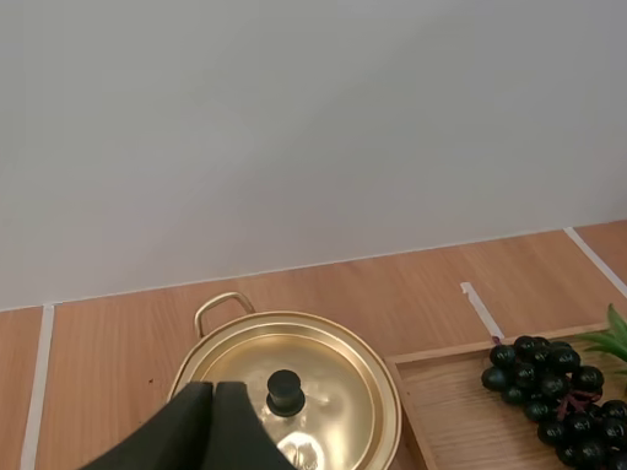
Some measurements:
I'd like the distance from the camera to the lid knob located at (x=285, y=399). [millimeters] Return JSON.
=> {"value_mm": 330}
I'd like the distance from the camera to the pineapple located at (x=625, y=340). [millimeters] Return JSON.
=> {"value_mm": 407}
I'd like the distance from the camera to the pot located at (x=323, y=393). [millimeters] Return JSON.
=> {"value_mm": 358}
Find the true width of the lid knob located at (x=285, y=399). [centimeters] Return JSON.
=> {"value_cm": 2.4}
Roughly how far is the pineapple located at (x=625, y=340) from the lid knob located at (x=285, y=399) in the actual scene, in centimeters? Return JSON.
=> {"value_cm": 30.6}
